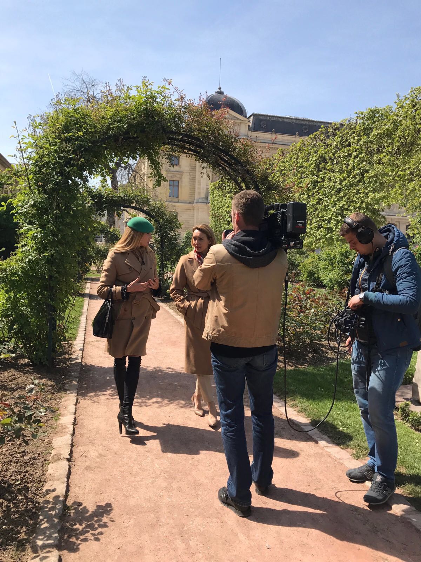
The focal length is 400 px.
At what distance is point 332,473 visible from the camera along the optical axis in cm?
324

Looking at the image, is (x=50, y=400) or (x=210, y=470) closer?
(x=210, y=470)

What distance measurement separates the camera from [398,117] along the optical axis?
14.5 metres

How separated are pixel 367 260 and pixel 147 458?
2.40 m

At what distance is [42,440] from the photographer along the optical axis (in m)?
3.59

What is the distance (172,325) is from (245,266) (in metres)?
7.26

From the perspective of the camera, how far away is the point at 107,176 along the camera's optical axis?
634cm

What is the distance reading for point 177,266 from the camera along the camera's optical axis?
4.21 meters

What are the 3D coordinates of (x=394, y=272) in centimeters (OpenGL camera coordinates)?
(123, 6, -268)

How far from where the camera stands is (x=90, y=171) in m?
5.64

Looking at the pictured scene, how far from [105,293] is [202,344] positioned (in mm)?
1113

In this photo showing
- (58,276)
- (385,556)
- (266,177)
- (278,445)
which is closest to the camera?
(385,556)

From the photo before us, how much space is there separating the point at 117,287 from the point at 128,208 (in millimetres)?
12098

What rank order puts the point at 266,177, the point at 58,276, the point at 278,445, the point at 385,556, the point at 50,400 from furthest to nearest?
the point at 266,177 → the point at 58,276 → the point at 50,400 → the point at 278,445 → the point at 385,556

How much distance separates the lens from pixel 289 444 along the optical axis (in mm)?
3783

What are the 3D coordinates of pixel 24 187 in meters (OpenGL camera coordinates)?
(-2.48, 1.25, -5.37)

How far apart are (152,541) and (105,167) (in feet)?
16.4

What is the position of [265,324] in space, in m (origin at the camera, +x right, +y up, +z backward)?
(0.36, -0.28, -2.62)

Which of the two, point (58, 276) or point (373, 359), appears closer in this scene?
point (373, 359)

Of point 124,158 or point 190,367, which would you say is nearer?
point 190,367

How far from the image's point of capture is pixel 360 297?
9.09 ft

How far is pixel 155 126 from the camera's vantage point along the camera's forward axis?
19.0 feet

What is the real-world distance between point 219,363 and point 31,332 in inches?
143
